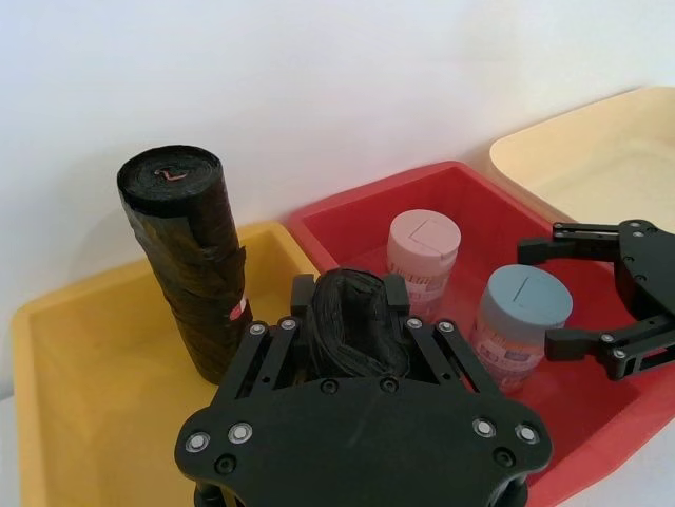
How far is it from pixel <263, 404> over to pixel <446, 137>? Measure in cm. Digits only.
34

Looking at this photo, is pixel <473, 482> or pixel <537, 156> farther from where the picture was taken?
pixel <537, 156>

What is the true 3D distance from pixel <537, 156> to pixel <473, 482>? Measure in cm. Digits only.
46

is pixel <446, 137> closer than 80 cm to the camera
Yes

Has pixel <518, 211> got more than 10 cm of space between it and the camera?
Yes

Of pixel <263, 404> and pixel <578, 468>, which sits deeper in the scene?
pixel <578, 468>

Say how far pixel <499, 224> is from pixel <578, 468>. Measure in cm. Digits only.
22

